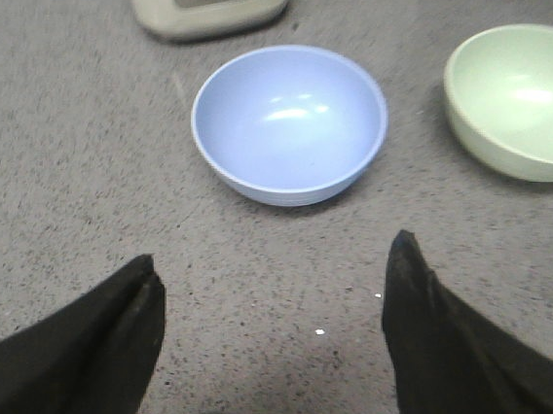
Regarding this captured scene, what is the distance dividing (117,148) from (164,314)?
0.298m

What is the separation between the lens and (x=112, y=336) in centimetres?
8.7

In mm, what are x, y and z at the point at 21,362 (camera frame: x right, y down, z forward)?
(-36, 22, 70)

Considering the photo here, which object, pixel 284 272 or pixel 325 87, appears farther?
pixel 325 87

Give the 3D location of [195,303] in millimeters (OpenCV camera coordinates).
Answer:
(-53, 63, 316)

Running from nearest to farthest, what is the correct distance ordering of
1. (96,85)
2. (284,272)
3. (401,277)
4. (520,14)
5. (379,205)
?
(401,277) → (284,272) → (379,205) → (96,85) → (520,14)

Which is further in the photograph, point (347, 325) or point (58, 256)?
point (58, 256)

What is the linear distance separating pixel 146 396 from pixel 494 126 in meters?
0.317

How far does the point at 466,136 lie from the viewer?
33.0cm

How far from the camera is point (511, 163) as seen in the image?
1.022ft

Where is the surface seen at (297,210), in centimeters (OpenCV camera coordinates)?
(1.5, 0.2, 35.1)

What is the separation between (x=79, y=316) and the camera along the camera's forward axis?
0.083 metres

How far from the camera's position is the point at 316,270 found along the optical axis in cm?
32.5

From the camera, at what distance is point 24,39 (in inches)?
18.07

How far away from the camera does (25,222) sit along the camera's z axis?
0.354 m

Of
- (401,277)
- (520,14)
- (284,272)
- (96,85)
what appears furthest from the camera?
(520,14)

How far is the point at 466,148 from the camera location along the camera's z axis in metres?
0.346

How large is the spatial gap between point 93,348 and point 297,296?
0.241 m

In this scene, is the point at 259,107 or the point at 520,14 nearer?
the point at 259,107

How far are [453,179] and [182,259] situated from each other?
20.7 cm

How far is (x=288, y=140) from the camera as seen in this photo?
1.221ft

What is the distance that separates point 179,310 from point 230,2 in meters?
0.264

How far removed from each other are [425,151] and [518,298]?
12.7cm
